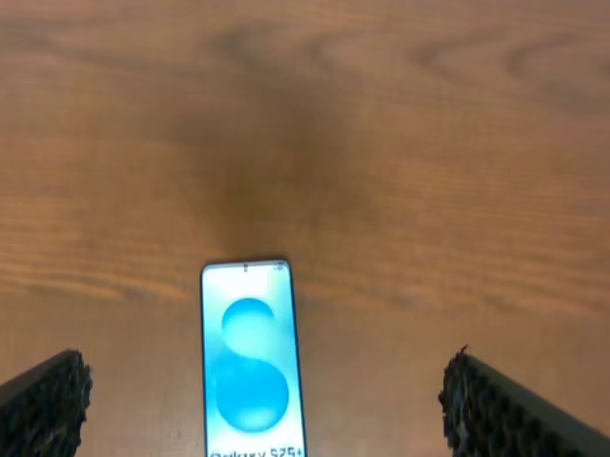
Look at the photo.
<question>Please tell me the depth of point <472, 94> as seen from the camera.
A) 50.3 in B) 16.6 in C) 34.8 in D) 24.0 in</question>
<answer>B) 16.6 in</answer>
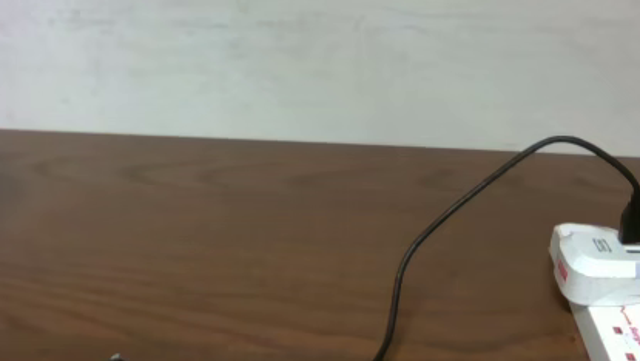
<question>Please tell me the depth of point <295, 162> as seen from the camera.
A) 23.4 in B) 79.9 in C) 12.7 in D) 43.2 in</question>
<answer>A) 23.4 in</answer>
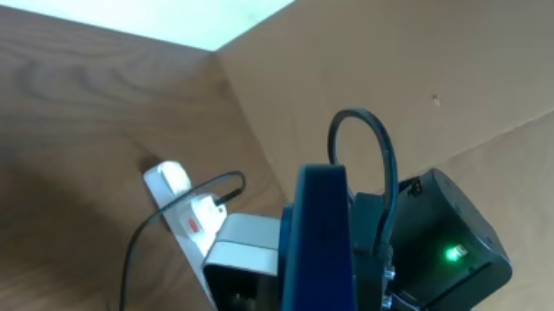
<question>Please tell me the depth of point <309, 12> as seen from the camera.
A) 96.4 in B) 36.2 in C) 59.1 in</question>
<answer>B) 36.2 in</answer>
